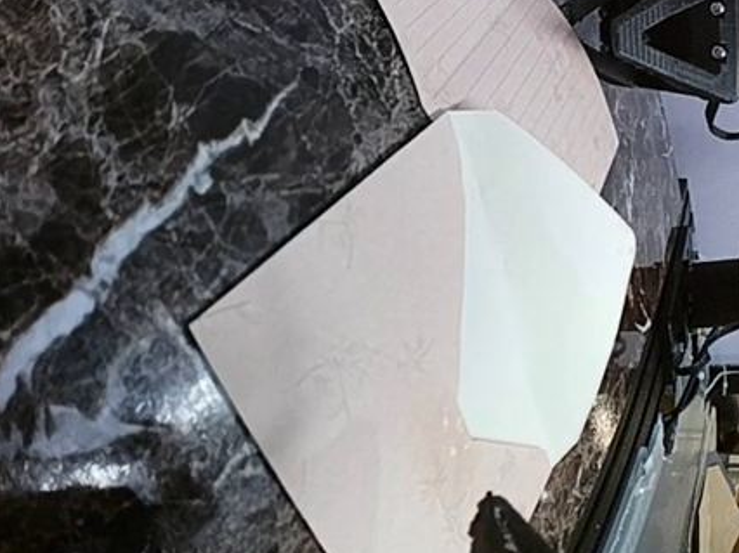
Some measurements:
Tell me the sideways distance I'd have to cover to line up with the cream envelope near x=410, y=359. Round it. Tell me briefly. Probably 1 in right.
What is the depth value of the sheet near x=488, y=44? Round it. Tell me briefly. Estimated at 8 in.
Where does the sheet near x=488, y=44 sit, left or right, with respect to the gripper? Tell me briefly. Hmm, right.
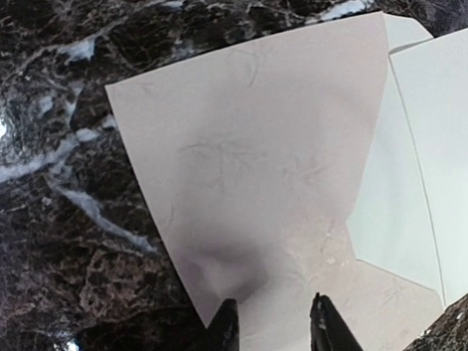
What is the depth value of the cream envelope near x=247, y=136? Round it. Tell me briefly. Estimated at 4 in.
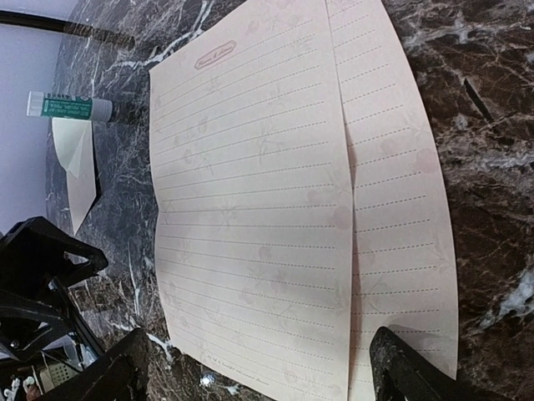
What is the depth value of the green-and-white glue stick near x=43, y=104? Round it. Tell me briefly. Estimated at 8 in.
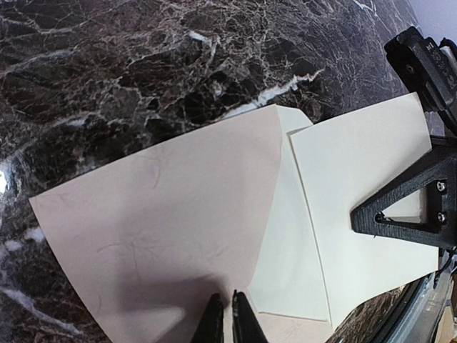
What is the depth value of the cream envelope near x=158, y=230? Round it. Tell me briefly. Estimated at 3 in.
